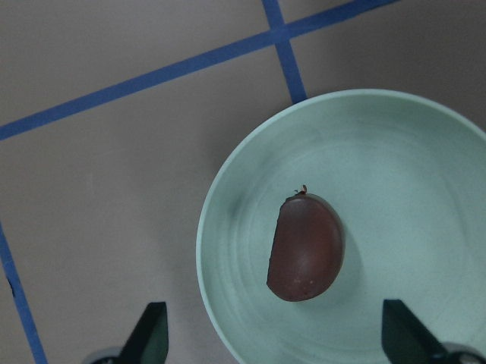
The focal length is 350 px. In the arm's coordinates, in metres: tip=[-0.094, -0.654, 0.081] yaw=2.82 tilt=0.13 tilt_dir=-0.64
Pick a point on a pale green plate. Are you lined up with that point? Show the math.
Pale green plate: at (397, 161)
Going straight down, the gripper lands at: (275, 279)
Error right in the picture ≈ 0.076 m
Error up in the picture ≈ 0.066 m
Picture right, in the arm's axes = (cos(yaw), sin(yaw)) = (cos(2.82), sin(2.82)) = (-0.949, 0.316)
Picture up, in the arm's axes = (-sin(yaw), cos(yaw)) = (-0.316, -0.949)
Move = error right × picture right + error up × picture up = 0.076 × (-0.949, 0.316) + 0.066 × (-0.316, -0.949) = (-0.093, -0.039) m
Target = tip + move = (-0.094, -0.654) + (-0.093, -0.039) = (-0.187, -0.693) m
Length of the move = √((-0.093)² + (-0.039)²) = 0.101 m
Lined up (within 0.02 m)? 0.101 ≥ 0.02, so no
